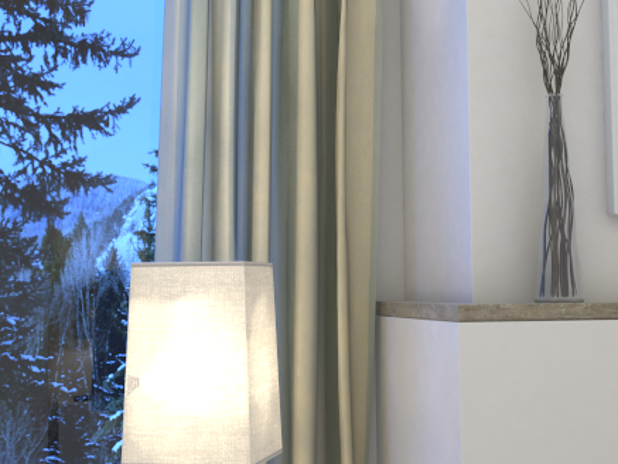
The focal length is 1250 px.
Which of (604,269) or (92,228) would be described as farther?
(92,228)

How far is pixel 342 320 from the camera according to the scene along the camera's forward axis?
92.4 inches

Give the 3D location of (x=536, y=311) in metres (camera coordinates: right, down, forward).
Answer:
(0.37, 0.13, 2.02)

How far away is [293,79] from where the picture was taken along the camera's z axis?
7.75ft

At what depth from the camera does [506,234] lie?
6.96ft

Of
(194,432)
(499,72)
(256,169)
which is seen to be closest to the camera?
(194,432)

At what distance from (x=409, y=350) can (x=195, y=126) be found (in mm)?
567

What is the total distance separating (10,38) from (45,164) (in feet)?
0.83

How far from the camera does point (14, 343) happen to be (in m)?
2.39

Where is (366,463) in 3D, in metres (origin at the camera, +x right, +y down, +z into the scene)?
(0.11, 0.44, 2.40)

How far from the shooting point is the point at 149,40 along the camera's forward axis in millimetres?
2467

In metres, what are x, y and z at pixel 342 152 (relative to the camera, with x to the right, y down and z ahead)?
(0.06, -0.15, 2.36)

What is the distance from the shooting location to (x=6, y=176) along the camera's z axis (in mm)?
2395

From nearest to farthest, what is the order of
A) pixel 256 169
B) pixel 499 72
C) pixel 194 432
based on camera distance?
pixel 194 432 < pixel 499 72 < pixel 256 169

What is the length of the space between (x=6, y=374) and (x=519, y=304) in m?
0.99

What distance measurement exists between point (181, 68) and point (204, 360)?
0.65 metres

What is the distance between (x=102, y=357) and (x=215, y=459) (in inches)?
22.0

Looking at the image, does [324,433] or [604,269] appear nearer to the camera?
[604,269]

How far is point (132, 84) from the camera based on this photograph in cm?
246

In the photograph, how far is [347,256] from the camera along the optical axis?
237cm

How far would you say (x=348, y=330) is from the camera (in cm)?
236

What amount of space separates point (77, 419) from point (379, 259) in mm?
660

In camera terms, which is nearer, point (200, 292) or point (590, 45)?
point (200, 292)
